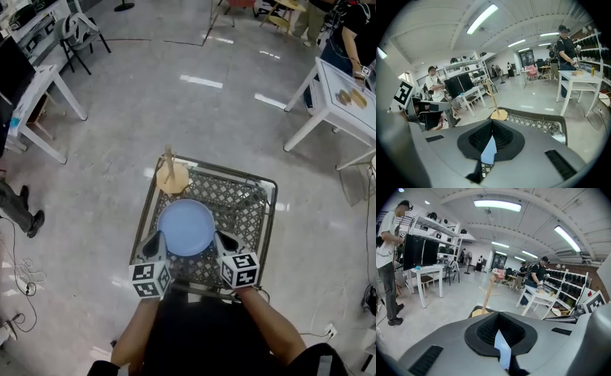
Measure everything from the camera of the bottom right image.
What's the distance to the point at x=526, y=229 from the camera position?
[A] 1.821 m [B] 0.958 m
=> A
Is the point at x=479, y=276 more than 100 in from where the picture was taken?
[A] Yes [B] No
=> A
